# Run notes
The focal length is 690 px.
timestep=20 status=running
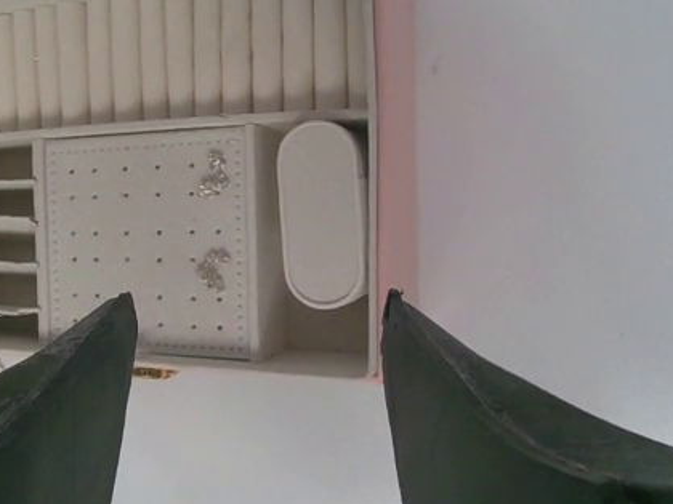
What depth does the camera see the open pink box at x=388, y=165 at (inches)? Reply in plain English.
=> Somewhere near 10.7 in.
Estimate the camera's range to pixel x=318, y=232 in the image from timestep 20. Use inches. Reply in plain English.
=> Pixel x=318, y=232 in the image from timestep 20 sits about 10.4 in away.
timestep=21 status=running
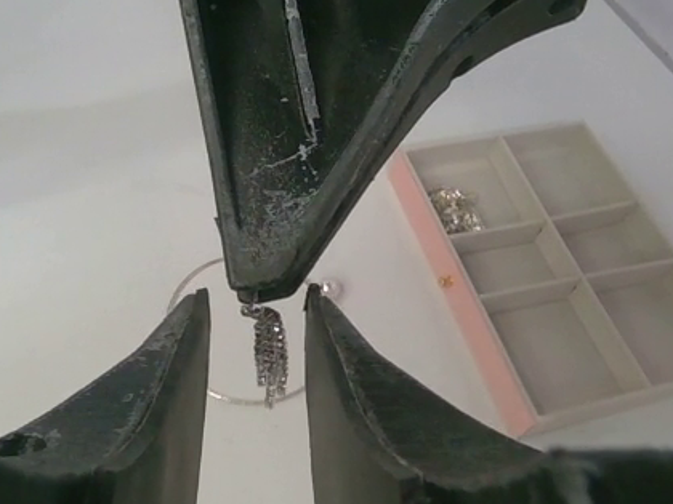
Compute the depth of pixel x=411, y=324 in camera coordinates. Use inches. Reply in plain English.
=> It's 18.8 in away.
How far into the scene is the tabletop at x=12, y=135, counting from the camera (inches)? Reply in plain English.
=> 20.1 in.
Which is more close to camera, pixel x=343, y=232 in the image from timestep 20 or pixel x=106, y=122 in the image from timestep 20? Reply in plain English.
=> Pixel x=343, y=232 in the image from timestep 20.
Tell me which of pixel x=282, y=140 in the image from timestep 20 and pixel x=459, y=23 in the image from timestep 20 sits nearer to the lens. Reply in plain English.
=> Looks like pixel x=282, y=140 in the image from timestep 20.
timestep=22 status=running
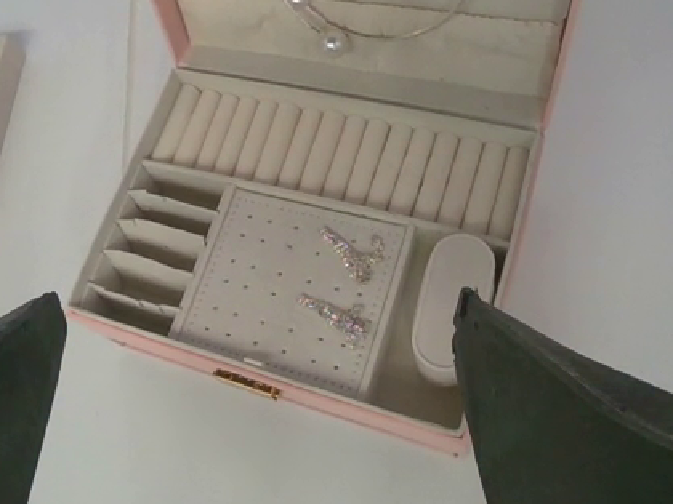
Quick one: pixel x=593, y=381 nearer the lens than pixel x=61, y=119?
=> Yep.
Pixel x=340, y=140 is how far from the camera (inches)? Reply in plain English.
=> The camera is 16.0 in from pixel x=340, y=140.
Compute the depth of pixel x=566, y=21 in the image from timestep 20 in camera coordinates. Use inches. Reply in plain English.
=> Roughly 12.4 in from the viewpoint.
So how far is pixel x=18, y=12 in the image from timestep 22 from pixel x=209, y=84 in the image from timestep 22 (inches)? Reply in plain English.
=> It comes to 10.8 in.
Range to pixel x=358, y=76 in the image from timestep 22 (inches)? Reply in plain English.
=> 15.3 in.
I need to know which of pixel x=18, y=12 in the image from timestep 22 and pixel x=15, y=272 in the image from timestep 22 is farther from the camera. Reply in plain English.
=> It would be pixel x=18, y=12 in the image from timestep 22.
